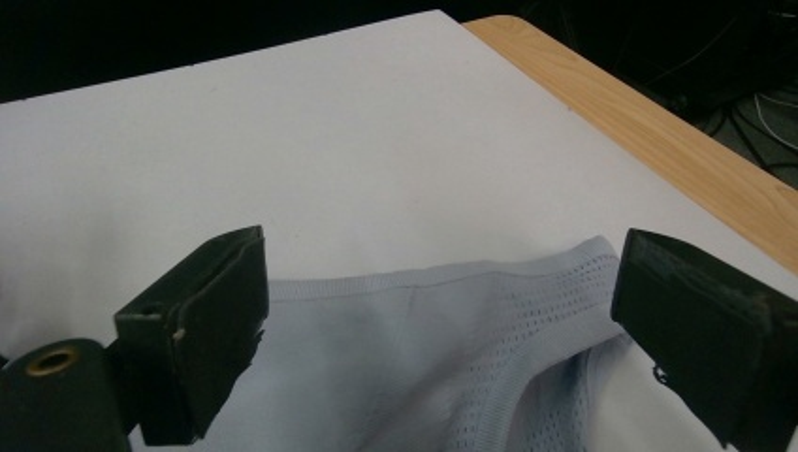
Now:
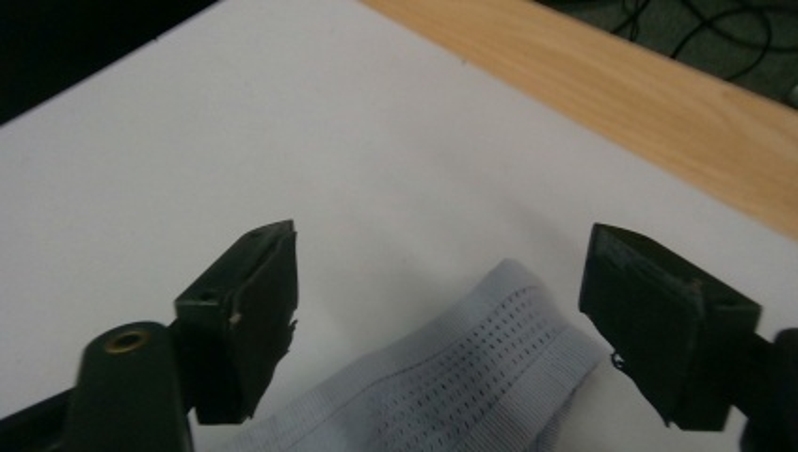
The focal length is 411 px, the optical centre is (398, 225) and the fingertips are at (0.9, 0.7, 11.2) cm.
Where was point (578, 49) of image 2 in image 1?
[660, 128]
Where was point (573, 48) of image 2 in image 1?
[655, 125]
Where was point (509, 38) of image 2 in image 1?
[604, 105]
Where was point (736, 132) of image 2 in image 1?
[782, 217]
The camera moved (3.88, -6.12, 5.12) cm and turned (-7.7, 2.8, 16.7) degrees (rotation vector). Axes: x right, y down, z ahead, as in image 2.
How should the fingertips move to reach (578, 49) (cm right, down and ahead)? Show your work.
Same point in image 1: (660, 128)
Lens distortion: small
Without the rotation = (660, 128) rotated by (7.7, -2.8, -16.7) degrees = (598, 0)
Disparity in y = 0 - 49 = -49 px
Pixels from centre = 0 - 225 = -225 px
Depth = (focal length * move down - pixels from centre * move ahead) / disparity = (411 * (-6.12) - (-225) * 5.12) / (-49) = (-2515.32 - (-1152)) / (-49) = -1363.32 / (-49) = 27.8 cm
Right of the camera: about 12.3 cm
Down from the camera: about -12.0 cm
Offset = (right, down, depth) - fingertips = (12.3, -12.0, 27.8) - (0.9, 0.7, 11.2) = (11.4, -12.7, 16.6) cm
Would closing now pinch that exact spot? no
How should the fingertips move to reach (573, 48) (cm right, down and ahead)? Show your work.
Same point in image 1: (655, 125)
Lens distortion: small
Without the rotation = (655, 125) rotated by (7.7, -2.8, -16.7) degrees = (593, -2)
Disparity in y = -2 - 48 = -50 px
Pixels from centre = -2 - 225 = -227 px
Depth = (focal length * move down - pixels from centre * move ahead) / disparity = (411 * (-6.12) - (-227) * 5.12) / (-50) = (-2515.32 - (-1162.24)) / (-50) = -1353.08 / (-50) = 27.1 cm
Right of the camera: about 11.7 cm
Down from the camera: about -11.9 cm
Offset = (right, down, depth) - fingertips = (11.7, -11.9, 27.1) - (0.9, 0.7, 11.2) = (10.8, -12.6, 15.9) cm
Would closing now pinch that exact spot? no
